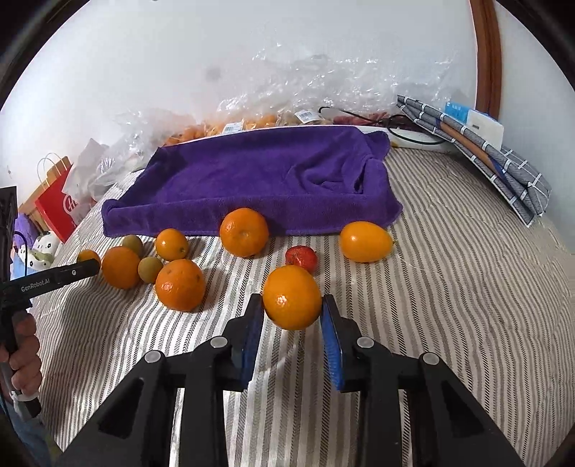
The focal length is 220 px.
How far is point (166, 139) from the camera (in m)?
0.382
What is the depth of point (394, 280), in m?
0.154
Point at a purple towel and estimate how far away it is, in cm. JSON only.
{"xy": [312, 180], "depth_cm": 24.4}
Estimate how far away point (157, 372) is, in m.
0.055
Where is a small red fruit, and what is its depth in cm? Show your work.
Location: (300, 255)
Edge pixels: (287, 251), (317, 263)
Apparent size = sqrt((317 - 287)^2 + (263 - 251)^2) = 32 px
Physical size ≈ 2.4 cm
Depth = focal length * physical size / apparent size = 220 * 2.4 / 32 = 16.5 cm
